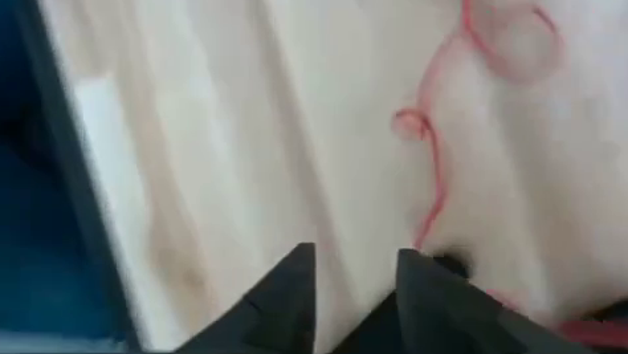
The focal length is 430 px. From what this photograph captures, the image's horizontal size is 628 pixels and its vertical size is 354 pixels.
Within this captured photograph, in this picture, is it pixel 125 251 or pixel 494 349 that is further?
pixel 125 251

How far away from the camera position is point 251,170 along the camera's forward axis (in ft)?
0.759

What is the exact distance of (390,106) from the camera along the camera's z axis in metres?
0.205

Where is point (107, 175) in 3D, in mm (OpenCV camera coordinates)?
(-126, -1, 263)

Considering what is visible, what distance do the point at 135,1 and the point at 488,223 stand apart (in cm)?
22.3

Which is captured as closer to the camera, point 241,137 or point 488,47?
point 488,47

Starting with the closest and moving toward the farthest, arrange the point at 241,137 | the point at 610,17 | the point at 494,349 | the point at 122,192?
1. the point at 494,349
2. the point at 610,17
3. the point at 241,137
4. the point at 122,192

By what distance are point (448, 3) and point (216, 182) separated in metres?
0.147

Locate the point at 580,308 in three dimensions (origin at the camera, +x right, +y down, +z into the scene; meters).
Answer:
(0.118, 0.058, 0.185)

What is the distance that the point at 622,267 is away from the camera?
0.585 feet

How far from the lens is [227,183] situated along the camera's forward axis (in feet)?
0.776

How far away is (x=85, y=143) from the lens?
26.7cm

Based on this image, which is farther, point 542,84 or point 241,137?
point 241,137

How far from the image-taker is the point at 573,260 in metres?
0.184

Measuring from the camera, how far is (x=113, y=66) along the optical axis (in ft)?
0.836

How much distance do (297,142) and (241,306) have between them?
155mm

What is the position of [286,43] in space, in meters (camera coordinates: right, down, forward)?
(-0.014, -0.067, 0.219)

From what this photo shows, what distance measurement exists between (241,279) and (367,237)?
7.7 cm

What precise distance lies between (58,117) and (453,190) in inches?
9.52

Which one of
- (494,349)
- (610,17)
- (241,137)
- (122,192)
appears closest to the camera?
(494,349)

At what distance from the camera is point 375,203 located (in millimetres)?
211

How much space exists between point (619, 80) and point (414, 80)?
83mm

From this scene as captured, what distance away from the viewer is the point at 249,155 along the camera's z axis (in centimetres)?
23.1
